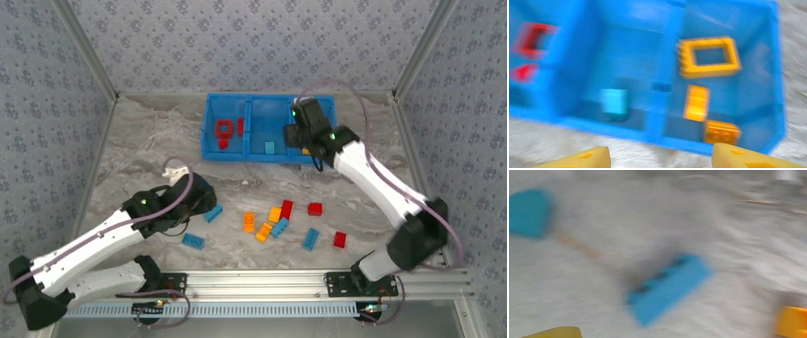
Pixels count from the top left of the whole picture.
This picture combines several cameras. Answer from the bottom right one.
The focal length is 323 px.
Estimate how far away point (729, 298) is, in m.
0.269
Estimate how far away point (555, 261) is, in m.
0.239
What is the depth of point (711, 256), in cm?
27.1
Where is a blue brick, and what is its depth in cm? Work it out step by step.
Position in the image: (667, 287)
Edges: (632, 314), (703, 262)
Size in the image = sqrt((703 - 632)^2 + (314 - 262)^2) = 88 px
Actual size: about 6.1 cm
Depth = focal length * actual size / size in the image = 323 * 6.1 / 88 = 22.4 cm
